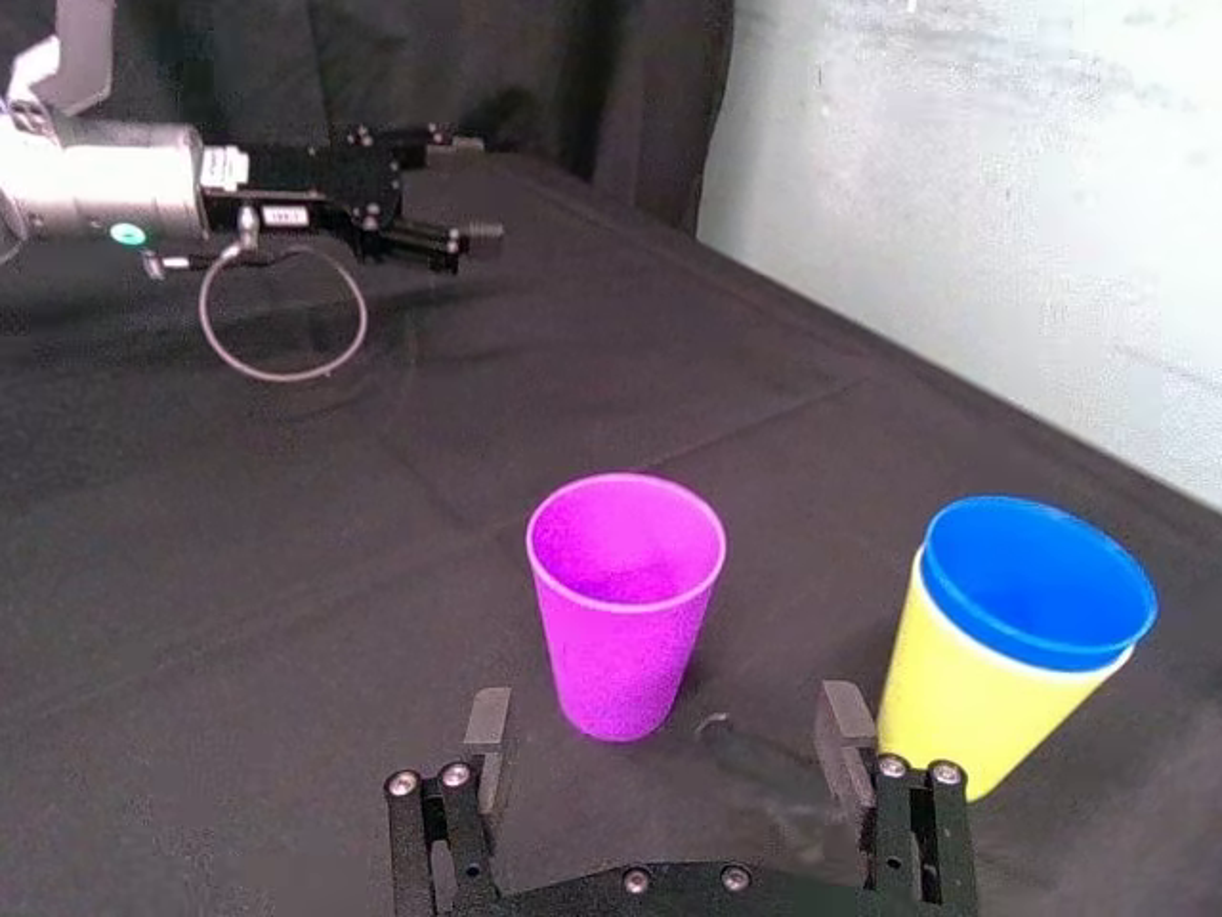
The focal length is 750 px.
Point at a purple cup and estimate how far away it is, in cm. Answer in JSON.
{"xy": [623, 627], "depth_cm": 22.2}
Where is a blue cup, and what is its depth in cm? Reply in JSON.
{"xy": [1033, 579], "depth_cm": 25.0}
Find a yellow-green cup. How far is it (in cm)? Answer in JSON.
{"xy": [961, 707], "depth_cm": 22.6}
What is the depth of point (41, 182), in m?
0.342
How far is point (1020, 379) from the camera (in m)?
0.738
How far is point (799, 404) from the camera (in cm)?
46.6
